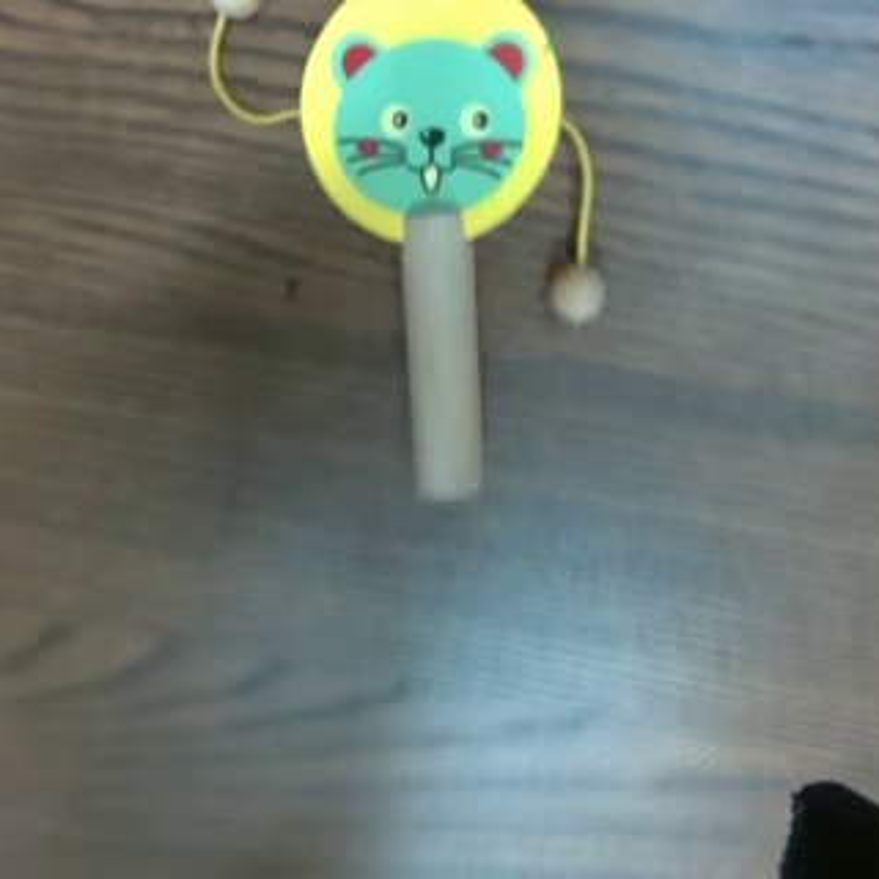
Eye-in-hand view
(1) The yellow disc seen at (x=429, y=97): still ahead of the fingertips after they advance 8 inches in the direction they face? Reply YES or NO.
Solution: NO
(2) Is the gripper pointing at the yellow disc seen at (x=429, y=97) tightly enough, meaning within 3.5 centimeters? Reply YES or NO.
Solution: NO
